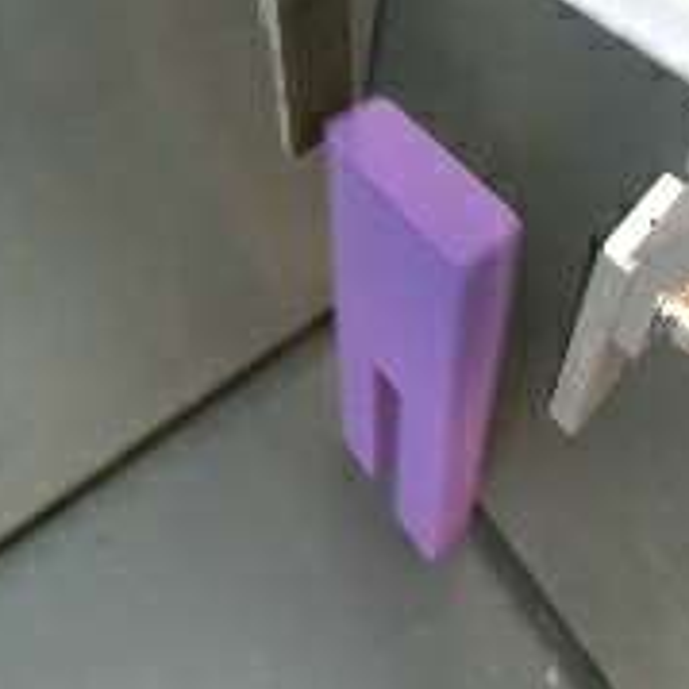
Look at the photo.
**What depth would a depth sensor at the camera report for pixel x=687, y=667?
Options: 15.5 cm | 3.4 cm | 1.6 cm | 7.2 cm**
15.5 cm

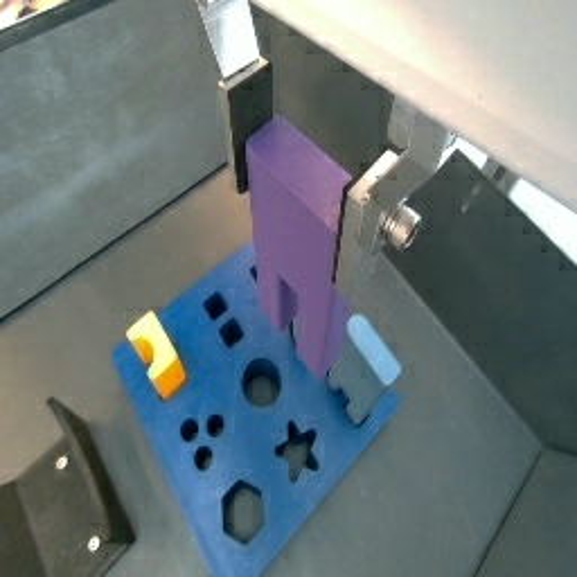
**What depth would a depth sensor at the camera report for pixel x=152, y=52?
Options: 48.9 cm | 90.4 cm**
48.9 cm

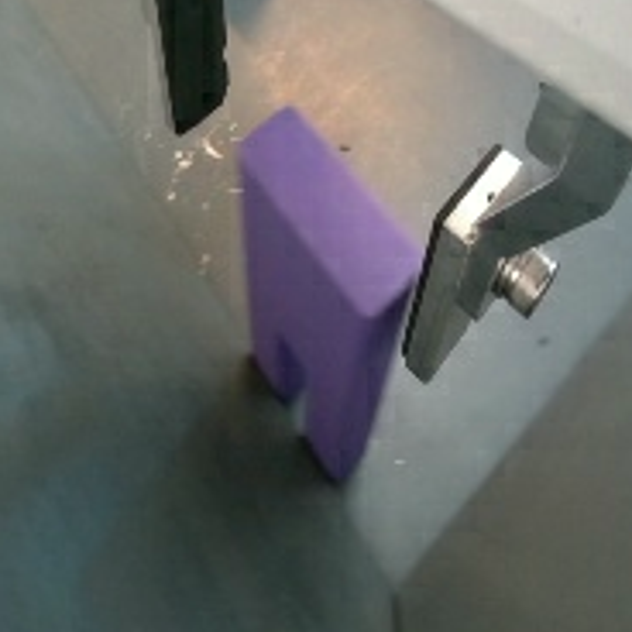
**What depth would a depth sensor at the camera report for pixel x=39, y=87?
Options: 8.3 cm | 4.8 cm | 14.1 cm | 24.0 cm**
24.0 cm

